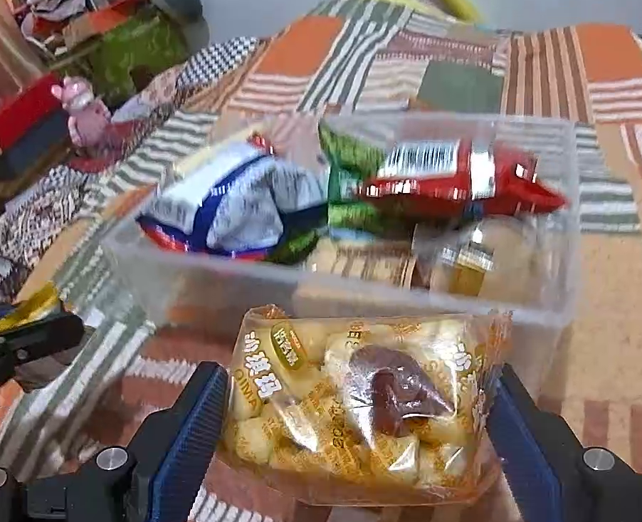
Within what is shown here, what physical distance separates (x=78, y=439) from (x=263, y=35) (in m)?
1.737

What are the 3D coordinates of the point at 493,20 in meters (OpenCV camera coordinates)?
(0.599, -0.861, 1.311)

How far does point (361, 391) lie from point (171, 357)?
194mm

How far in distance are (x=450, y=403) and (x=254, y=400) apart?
5.0 cm

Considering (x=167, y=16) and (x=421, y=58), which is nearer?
(x=421, y=58)

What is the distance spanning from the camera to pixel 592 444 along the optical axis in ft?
0.503

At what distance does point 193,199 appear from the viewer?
0.219 m

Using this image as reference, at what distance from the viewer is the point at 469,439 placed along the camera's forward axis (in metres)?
0.092

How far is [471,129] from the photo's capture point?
255mm

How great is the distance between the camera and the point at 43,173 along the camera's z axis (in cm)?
93.5

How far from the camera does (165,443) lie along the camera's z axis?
3.15 inches

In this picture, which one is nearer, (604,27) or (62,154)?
(604,27)

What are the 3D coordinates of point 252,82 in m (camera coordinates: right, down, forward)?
(-0.116, -0.292, 0.679)

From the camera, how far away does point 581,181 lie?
28.4cm

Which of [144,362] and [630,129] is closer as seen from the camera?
[144,362]

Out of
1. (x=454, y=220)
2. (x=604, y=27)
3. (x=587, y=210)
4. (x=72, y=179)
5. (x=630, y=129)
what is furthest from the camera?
(x=72, y=179)

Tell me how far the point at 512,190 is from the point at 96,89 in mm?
1743

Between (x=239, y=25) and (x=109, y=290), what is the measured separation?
1.640 metres

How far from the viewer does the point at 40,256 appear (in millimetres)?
727

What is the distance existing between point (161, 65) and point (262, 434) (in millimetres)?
1803

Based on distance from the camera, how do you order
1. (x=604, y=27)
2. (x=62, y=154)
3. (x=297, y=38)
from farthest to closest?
(x=62, y=154) > (x=297, y=38) > (x=604, y=27)

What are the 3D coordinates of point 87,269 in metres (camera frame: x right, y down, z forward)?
(-0.224, 0.008, 0.381)

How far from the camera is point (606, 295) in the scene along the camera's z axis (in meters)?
0.209
